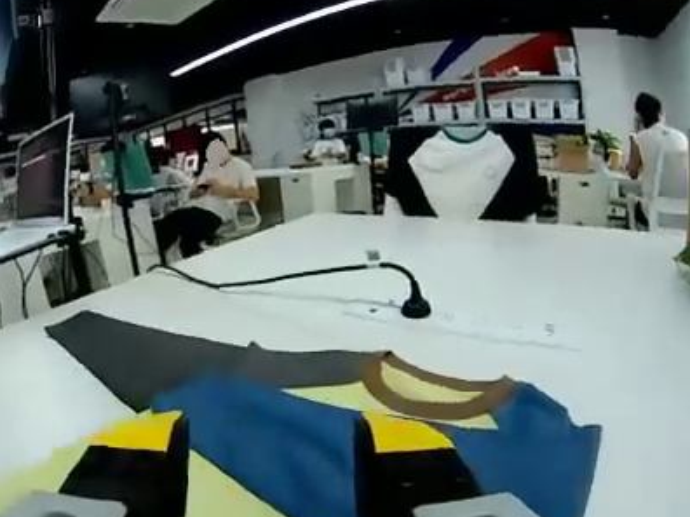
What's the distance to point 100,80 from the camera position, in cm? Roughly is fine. 154 centimetres.
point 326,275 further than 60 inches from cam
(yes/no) No.
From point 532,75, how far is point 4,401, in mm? 5297 millimetres.
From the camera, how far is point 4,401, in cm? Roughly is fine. 24 centimetres.
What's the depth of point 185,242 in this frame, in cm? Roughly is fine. 233 centimetres.
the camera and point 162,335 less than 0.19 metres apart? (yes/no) No.
